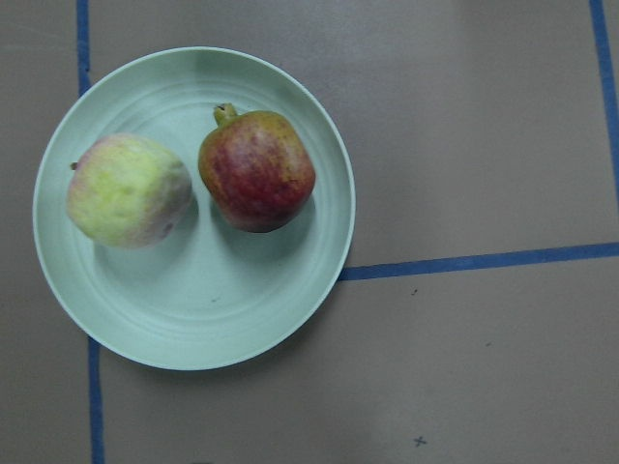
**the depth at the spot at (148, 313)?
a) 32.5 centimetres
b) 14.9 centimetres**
a)

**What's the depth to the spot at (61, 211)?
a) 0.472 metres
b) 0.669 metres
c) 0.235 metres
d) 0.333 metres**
d)

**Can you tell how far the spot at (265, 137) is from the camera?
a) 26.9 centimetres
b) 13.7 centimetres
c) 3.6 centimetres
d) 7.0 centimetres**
a)

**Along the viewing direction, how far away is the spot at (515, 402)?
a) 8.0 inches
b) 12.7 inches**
b)

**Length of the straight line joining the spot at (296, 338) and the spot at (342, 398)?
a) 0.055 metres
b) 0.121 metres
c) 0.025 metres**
a)

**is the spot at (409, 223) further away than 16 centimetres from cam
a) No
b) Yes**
b)

